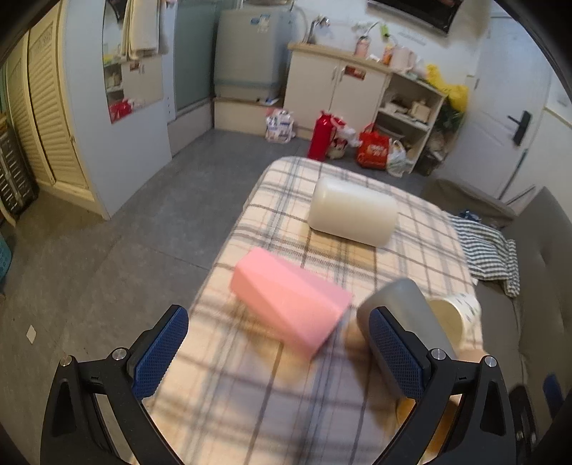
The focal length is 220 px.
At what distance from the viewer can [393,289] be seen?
169mm

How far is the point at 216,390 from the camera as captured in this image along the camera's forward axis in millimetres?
154

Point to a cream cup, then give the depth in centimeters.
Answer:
[352,211], 23.8 centimeters

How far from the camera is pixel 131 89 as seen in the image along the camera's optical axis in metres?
0.695

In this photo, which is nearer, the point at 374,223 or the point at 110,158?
the point at 374,223

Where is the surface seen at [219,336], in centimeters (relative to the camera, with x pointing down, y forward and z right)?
(8.4, 18.6, -5.4)

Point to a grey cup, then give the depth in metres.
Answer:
[404,314], 0.155 metres

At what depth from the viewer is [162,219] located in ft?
3.099

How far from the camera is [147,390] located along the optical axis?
2.34 inches

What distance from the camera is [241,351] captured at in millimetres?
181

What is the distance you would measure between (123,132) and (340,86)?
1433 millimetres

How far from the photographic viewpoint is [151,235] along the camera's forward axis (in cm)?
87.6

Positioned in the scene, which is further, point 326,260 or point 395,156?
point 395,156

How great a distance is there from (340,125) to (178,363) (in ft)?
4.807

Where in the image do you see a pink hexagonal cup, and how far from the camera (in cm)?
(289,298), 16.1 cm

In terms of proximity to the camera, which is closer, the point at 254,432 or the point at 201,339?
the point at 254,432

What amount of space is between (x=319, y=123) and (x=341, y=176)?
3.577 ft

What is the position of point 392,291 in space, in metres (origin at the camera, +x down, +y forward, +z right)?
(0.040, 0.168, 0.099)

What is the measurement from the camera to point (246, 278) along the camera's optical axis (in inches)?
7.02

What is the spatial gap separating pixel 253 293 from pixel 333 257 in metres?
0.127
